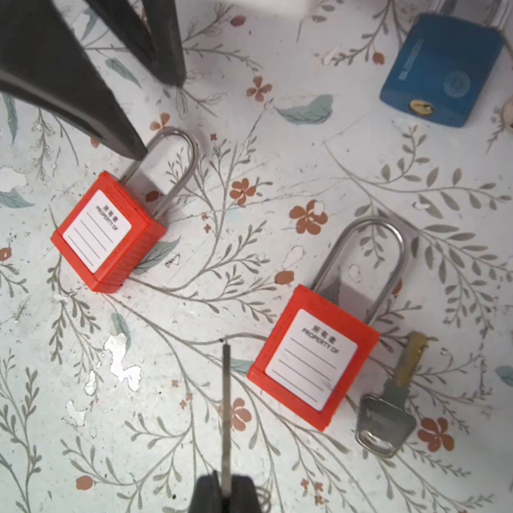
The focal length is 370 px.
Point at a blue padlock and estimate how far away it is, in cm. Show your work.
Location: (447, 55)
Edges: (413, 25), (493, 64)
Size in pixels = sqrt((493 - 413)**2 + (64 - 25)**2) = 89 px
True size ~ 3.6 cm
Depth = focal length * true size / size in pixels = 370 * 3.6 / 89 = 15.0 cm
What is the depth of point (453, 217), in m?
0.162
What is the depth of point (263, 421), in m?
0.177
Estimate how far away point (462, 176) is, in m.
0.163
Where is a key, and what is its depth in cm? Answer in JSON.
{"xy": [385, 422], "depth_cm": 16.1}
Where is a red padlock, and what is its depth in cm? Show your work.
Location: (107, 234)
Edges: (98, 177), (165, 232)
Size in pixels = sqrt((165 - 98)**2 + (232 - 177)**2) = 87 px
True size ~ 4.2 cm
Depth = focal length * true size / size in pixels = 370 * 4.2 / 87 = 17.9 cm
